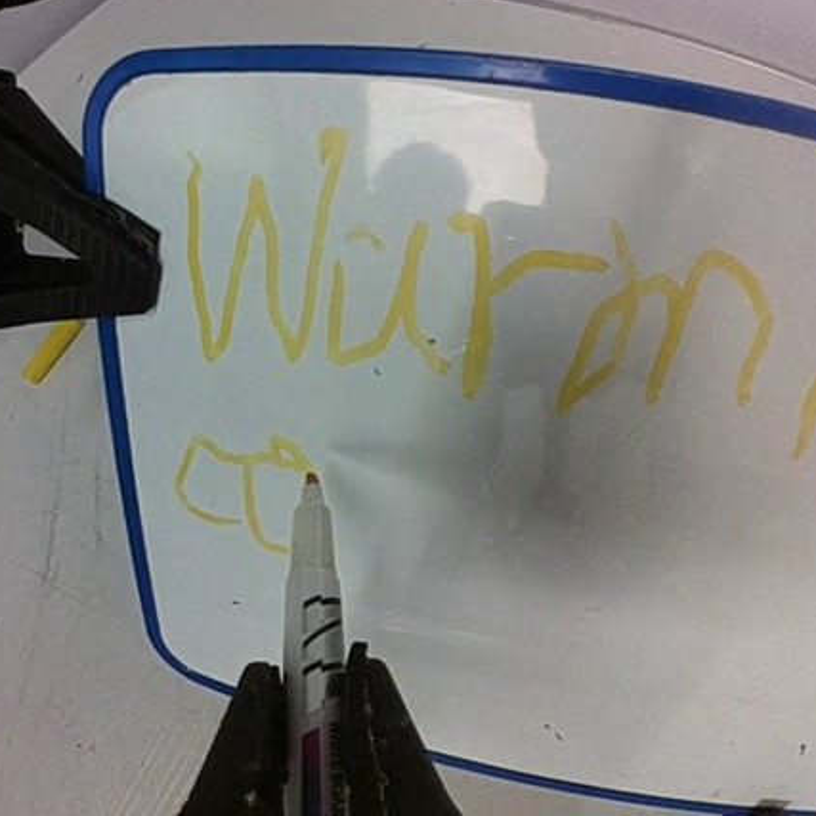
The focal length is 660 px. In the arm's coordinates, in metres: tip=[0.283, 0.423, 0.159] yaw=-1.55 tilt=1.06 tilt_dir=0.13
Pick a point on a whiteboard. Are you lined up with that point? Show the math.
Whiteboard: pixel (536, 530)
Spot straight below the gripper: (399, 719)
Error right in the picture ≈ 0.043 m
Error up in the picture ≈ 0.037 m
Picture right, in the arm's axes = (cos(yaw), sin(yaw)) = (cos(-1.55), sin(-1.55)) = (0.021, -1.000)
Picture up, in the arm's axes = (-sin(yaw), cos(yaw)) = (1.000, 0.021)
Move = error right × picture right + error up × picture up = 0.043 × (0.021, -1.000) + 0.037 × (1.000, 0.021) = (0.038, -0.042) m
New position = tip + move = (0.283, 0.423) + (0.038, -0.042) = (0.321, 0.381) m
Distance to move = √(0.038² + (-0.042)²) = 0.057 m
Lined up (within 0.02 m)? 0.057 ≥ 0.02, so no
